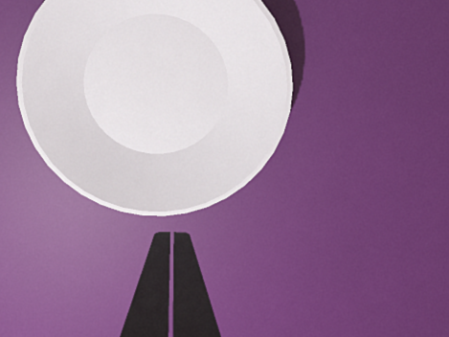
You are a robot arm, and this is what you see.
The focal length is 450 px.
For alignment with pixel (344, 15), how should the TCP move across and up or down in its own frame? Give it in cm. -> Right: 10.0 centimeters, then up: 3.9 centimeters
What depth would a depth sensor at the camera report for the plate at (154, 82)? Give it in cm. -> ~28.0 centimeters
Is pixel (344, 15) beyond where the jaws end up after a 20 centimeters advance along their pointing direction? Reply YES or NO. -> NO
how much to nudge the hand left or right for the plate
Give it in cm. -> Left: 1.2 centimeters
